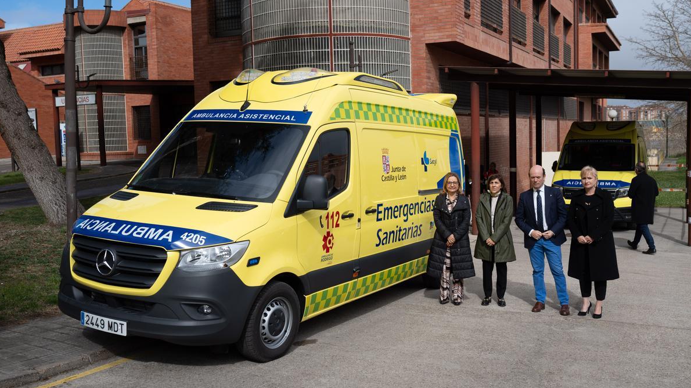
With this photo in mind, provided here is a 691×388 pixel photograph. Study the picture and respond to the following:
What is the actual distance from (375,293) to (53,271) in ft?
14.3

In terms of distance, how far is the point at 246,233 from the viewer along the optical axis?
18.7ft

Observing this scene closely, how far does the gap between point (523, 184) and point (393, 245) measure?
22713 millimetres

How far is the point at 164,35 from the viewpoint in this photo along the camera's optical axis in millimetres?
38139

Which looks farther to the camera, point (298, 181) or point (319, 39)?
point (319, 39)

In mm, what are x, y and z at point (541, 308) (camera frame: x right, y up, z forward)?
(2371, -1391, 8277)

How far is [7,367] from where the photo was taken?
567 cm

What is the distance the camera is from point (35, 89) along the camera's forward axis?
43060 millimetres

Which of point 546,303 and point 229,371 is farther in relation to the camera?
point 546,303

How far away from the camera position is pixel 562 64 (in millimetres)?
32893

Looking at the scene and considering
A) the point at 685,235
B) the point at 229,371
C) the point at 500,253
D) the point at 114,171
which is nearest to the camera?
the point at 229,371

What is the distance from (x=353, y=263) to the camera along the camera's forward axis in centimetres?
723

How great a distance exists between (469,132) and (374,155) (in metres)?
13.5

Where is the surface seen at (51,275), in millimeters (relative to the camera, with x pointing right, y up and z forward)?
(-3844, -1072, 8947)

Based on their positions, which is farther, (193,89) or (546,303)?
(193,89)

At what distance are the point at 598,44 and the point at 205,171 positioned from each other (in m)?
41.3

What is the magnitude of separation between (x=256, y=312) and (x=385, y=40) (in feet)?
40.5

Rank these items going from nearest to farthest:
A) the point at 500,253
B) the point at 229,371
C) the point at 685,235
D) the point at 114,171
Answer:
1. the point at 229,371
2. the point at 500,253
3. the point at 685,235
4. the point at 114,171

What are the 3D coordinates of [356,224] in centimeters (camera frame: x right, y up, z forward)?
(11, -33, 723)

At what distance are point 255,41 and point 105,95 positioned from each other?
23.2 metres

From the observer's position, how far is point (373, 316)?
7.91 metres

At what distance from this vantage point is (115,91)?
31560 millimetres

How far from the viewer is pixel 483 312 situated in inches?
323
